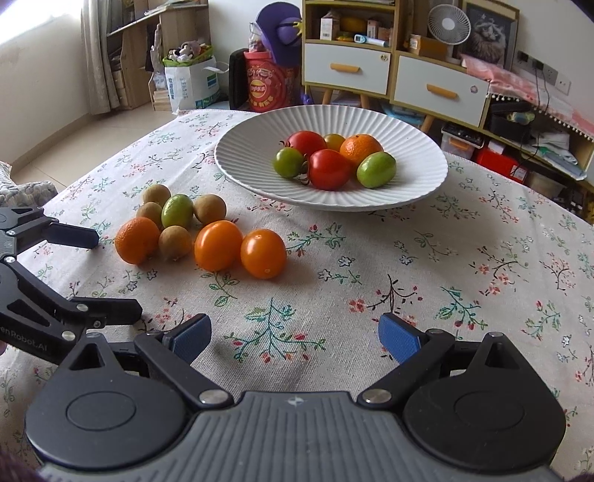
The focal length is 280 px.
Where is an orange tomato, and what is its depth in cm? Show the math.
Position in the image: (263, 246)
Edges: (263, 228), (263, 279)
Apparent size = 279 - 228 = 51 px
Physical size: about 3.1 cm
Distance = focal length * physical size / apparent size = 280 * 3.1 / 51 = 17.0 cm
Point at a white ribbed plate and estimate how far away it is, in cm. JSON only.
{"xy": [246, 151], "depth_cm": 24.3}
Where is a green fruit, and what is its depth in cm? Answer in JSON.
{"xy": [376, 171], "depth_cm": 20.2}
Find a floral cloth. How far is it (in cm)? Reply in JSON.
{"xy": [483, 255], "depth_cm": 19.1}
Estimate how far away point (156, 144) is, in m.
0.343
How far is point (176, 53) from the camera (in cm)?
112.3
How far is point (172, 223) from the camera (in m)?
0.199
